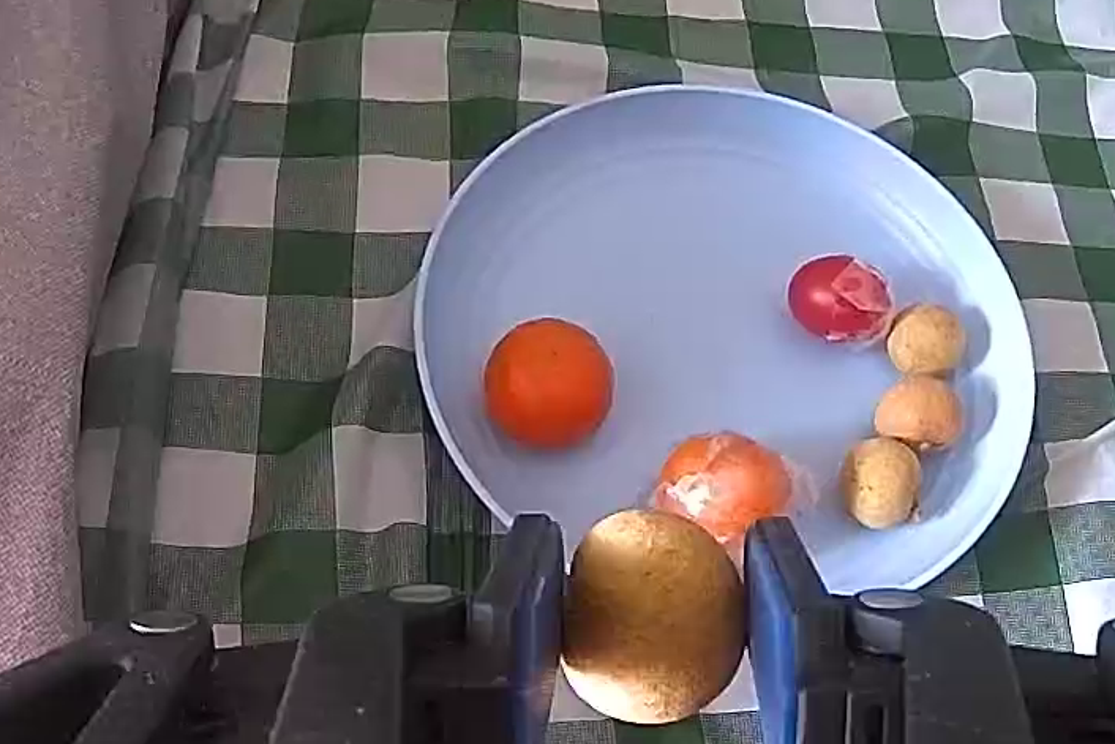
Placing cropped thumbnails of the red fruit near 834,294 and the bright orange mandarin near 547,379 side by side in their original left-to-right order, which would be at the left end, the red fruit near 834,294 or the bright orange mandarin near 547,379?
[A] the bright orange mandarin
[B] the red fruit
[A]
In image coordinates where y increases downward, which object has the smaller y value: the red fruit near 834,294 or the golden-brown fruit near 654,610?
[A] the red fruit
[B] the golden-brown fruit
[A]
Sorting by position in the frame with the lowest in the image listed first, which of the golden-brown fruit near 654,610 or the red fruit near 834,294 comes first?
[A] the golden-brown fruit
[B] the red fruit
[A]
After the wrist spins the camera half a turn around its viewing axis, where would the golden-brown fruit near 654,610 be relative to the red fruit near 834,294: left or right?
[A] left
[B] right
[B]
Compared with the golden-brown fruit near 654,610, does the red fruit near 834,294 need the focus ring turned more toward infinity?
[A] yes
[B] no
[A]
